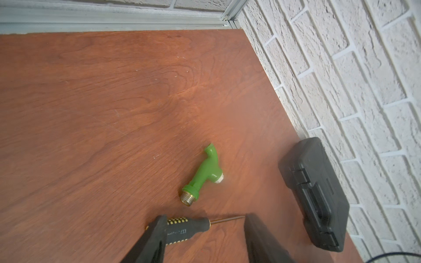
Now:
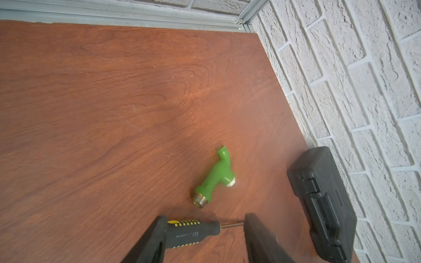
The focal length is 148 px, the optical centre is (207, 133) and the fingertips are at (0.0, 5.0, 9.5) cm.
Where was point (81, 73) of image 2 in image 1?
[60, 82]
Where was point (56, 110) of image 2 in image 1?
[36, 120]
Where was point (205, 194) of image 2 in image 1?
[192, 192]
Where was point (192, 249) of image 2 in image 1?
[183, 246]
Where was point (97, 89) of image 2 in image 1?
[77, 97]
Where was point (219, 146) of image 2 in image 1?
[207, 144]
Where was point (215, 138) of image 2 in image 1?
[203, 136]
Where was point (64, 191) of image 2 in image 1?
[48, 199]
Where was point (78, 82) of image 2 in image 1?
[57, 91]
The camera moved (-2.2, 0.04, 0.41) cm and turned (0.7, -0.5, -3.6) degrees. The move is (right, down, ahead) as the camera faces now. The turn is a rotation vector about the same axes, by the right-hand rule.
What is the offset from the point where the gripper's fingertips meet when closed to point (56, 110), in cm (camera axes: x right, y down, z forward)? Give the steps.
In image 1: (36, 120)
Lens distortion: small
Corrected for the turn = (36, 120) rotated by (-0.7, 0.5, 3.6) degrees = (40, 111)
Disparity in x = 40 − 56 = -16 px
Pixels from centre = 40 − 207 = -167 px
Depth = (focal length × move right − pixels from centre × move ahead) ÷ disparity = (148 × (-2.2) − (-167) × 0.41) ÷ (-16) = (-325.6 − (-68.47)) ÷ (-16) = -257.13 ÷ (-16) = 16.1 cm
Right of the camera = (x − centre x) × depth ÷ focal length = (56 − 207) × 16.1 ÷ 148 = -16.4 cm
Down from the camera = (y − centre y) × depth ÷ focal length = (110 − 133) × 16.1 ÷ 148 = -2.5 cm
Offset = (right, down, depth) − fingertips = (-16.4, -2.5, 16.1) − (0.0, 5.0, 9.5) = (-16.4, -7.5, 6.6) cm
Is that point where the fingertips would close? no
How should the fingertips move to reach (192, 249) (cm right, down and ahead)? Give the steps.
In image 1: (183, 246)
Lens distortion: small
Corrected for the turn = (183, 246) rotated by (-0.7, 0.5, 3.6) degrees = (177, 247)
Disparity in x = 177 − 192 = -15 px
Pixels from centre = 177 − 207 = -30 px
Depth = (focal length × move right − pixels from centre × move ahead) ÷ disparity = (148 × (-2.2) − (-30) × 0.41) ÷ (-15) = (-325.6 − (-12.3)) ÷ (-15) = -313.3 ÷ (-15) = 20.9 cm
Right of the camera ≈ -2.2 cm
Down from the camera ≈ 15.3 cm
Offset = (right, down, depth) − fingertips = (-2.2, 15.3, 20.9) − (0.0, 5.0, 9.5) = (-2.2, 10.3, 11.4) cm
Is that point where the fingertips would close? no
